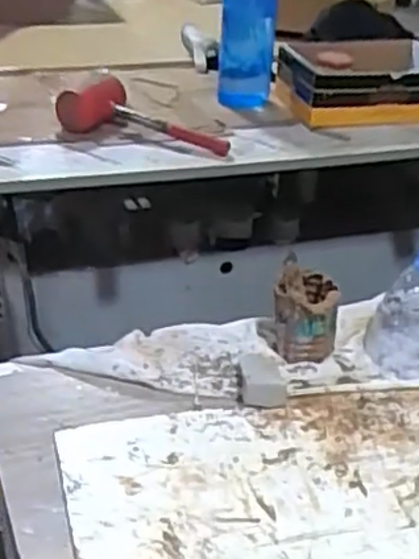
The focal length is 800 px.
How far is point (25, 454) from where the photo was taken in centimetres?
67.8

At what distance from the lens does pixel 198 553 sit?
58.3cm

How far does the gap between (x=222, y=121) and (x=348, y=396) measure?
937 mm

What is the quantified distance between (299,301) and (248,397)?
0.109m

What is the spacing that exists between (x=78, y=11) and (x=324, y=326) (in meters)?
1.879

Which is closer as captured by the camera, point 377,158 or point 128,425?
point 128,425

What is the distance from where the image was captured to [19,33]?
2.210m

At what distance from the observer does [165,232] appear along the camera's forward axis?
74.80 inches

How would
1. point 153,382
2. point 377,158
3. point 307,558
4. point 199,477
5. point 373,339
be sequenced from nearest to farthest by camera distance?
1. point 307,558
2. point 199,477
3. point 153,382
4. point 373,339
5. point 377,158

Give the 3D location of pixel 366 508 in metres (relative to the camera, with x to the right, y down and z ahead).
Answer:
(0.126, 0.183, 0.636)

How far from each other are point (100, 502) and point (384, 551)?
0.221 metres

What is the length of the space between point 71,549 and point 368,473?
0.256 meters

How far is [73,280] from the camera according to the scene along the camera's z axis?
6.123ft

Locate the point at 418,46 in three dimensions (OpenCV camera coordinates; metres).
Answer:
(0.431, -0.478, 1.725)

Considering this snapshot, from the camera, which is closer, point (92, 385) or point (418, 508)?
point (418, 508)

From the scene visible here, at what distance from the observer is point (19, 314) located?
168.5 centimetres

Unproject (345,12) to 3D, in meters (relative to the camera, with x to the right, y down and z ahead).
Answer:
(0.295, -0.577, 1.812)

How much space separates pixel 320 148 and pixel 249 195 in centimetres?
34.4

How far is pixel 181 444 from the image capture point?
27.30 inches

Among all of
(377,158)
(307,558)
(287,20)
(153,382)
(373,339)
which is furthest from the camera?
(287,20)

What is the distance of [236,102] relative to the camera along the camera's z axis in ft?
5.811

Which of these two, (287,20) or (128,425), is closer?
(128,425)

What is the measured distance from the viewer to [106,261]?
1953mm
